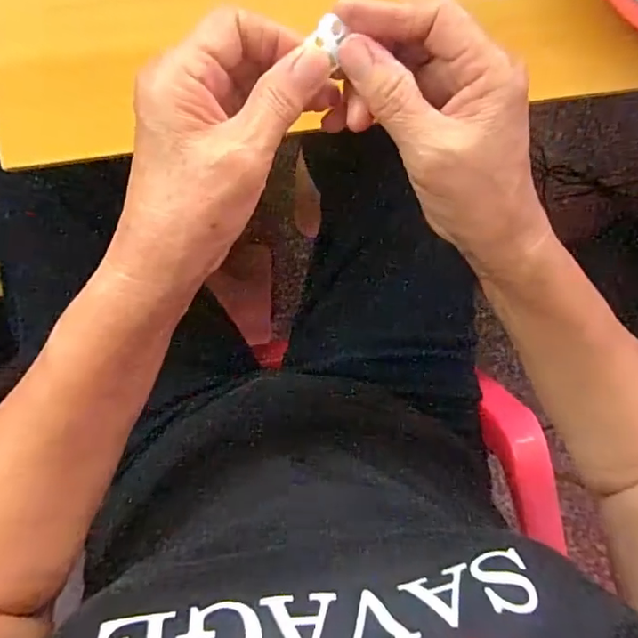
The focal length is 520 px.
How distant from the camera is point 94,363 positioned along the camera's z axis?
0.787 feet

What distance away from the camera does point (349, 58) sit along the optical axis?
0.713ft

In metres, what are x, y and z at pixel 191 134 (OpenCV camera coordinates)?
(-0.051, -0.076, 0.205)

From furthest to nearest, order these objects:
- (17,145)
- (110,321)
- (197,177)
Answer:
1. (17,145)
2. (110,321)
3. (197,177)

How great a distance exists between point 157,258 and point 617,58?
347mm

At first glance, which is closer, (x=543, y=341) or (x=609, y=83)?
(x=543, y=341)

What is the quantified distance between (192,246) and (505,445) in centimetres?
34.6

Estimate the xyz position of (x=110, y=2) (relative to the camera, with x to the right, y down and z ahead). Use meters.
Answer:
(-0.133, -0.204, 0.314)

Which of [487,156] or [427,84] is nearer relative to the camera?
[487,156]

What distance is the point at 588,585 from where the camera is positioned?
0.218 meters

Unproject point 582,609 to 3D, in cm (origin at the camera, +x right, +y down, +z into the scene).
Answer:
(10.3, 11.1, 21.1)

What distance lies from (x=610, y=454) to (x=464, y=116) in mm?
227

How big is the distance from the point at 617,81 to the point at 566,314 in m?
0.211

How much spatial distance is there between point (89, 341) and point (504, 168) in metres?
0.198

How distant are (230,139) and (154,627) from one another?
18.9 centimetres

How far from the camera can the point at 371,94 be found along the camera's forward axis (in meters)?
0.219

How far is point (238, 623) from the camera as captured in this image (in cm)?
21.0

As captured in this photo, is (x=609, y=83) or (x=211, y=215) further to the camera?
(x=609, y=83)

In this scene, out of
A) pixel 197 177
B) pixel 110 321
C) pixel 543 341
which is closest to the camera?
pixel 197 177

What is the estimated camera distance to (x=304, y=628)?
21.2 cm

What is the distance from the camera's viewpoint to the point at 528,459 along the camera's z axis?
436 millimetres

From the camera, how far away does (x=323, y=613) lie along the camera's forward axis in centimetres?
21.7

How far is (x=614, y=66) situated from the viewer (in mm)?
346
